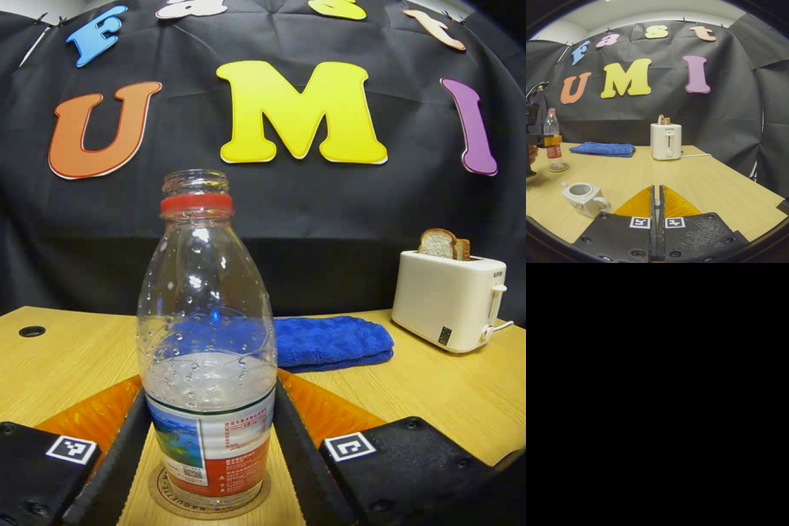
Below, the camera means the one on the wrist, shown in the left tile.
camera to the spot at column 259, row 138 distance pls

Depth: 482 mm.

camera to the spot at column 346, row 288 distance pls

Depth: 531 mm.

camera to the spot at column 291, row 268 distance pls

Depth: 510 mm.

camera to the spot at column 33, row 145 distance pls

Depth: 439 mm.

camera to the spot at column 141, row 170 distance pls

Depth: 478 mm.

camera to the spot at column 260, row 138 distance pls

Depth: 481 mm.

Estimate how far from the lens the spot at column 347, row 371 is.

Looks like 326 mm.

